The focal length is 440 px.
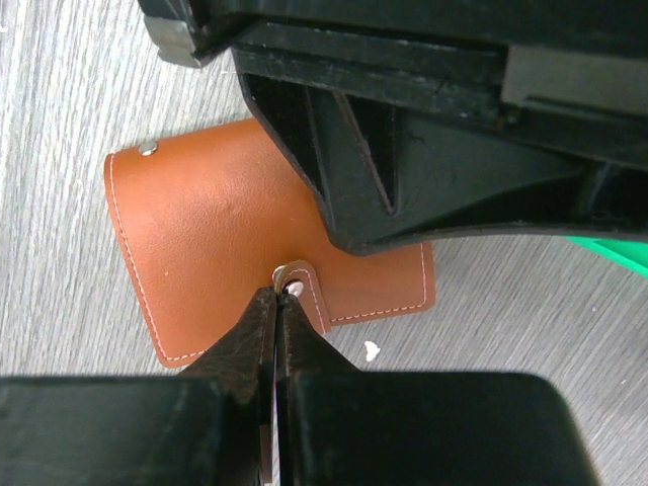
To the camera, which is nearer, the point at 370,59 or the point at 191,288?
the point at 370,59

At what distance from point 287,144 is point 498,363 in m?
0.154

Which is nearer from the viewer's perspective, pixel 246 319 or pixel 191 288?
pixel 246 319

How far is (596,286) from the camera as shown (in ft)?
0.629

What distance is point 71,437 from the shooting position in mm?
30

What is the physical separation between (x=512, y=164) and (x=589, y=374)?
172 mm

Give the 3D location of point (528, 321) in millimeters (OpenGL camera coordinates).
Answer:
(87, -34, -195)

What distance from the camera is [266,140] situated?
5.51 inches

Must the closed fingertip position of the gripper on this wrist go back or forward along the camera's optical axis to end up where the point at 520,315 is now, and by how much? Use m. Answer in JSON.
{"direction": "forward", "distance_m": 0.046}

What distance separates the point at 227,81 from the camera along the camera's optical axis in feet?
0.483

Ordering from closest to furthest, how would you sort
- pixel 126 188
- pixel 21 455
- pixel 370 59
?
1. pixel 21 455
2. pixel 370 59
3. pixel 126 188

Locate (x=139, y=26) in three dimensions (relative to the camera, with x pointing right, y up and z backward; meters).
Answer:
(-0.060, 0.071, -0.138)

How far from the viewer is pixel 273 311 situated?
0.120m

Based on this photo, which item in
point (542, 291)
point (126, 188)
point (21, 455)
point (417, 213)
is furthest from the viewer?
point (542, 291)

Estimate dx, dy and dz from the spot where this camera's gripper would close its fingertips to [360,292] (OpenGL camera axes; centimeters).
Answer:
(2.9, 0.2, -1.1)

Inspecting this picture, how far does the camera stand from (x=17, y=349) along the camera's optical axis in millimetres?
178

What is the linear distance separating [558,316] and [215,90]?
0.551 ft

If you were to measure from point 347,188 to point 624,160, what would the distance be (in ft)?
0.244

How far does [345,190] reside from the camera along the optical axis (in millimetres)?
118

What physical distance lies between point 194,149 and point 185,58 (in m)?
0.084

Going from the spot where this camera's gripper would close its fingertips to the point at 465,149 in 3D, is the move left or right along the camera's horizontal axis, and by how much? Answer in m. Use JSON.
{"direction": "right", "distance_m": 0.043}

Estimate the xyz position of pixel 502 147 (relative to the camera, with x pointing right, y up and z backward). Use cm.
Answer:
(3.1, 1.7, -7.9)

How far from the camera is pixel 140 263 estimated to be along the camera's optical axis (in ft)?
0.474

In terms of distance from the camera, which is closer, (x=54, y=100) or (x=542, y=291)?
(x=54, y=100)

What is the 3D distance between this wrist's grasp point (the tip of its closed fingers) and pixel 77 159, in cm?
8.9

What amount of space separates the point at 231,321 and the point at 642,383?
19.4 centimetres

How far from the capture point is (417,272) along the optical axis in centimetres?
15.9
